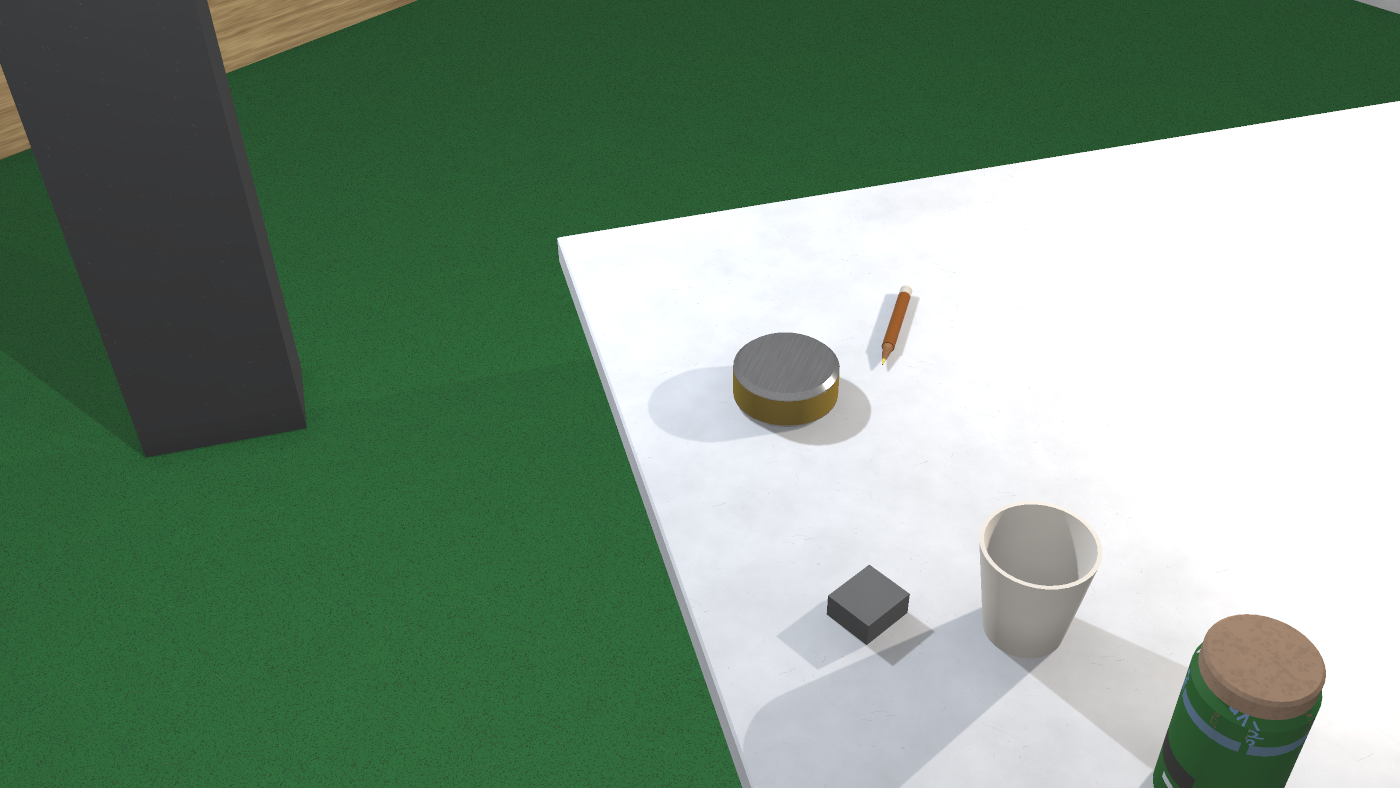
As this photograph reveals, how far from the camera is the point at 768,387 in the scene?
108.3cm

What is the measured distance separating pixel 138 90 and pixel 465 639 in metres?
0.824

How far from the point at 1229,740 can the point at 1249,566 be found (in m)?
0.256

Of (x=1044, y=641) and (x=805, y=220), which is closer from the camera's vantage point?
(x=1044, y=641)

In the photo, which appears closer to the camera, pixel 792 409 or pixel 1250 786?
pixel 1250 786

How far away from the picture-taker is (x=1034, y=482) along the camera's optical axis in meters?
1.048

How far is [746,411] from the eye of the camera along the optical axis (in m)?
1.104

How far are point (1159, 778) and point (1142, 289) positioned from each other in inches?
20.95

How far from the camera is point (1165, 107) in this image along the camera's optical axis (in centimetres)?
292.3

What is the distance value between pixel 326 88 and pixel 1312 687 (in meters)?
2.694

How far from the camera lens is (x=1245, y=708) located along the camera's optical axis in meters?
0.739

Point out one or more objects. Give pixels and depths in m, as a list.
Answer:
- pen [896, 321]: 1.185 m
- cup [1038, 559]: 0.939 m

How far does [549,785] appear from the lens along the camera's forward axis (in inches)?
66.09

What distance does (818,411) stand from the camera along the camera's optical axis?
1094 mm

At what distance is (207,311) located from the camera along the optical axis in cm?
199.9

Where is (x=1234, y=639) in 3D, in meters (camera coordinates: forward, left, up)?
(0.763, -0.294, -0.135)

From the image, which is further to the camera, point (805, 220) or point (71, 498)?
point (71, 498)

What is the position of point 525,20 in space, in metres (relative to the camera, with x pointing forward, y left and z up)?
(3.280, 0.412, 0.881)
